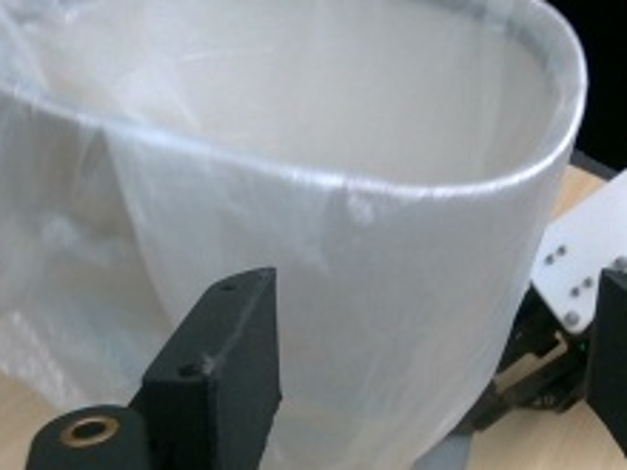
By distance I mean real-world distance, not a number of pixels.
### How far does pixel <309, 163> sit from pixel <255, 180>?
approx. 185 mm

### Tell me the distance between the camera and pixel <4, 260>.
approx. 214 mm

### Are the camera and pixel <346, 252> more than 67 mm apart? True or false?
true

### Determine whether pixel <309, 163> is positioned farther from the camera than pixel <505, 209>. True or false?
true

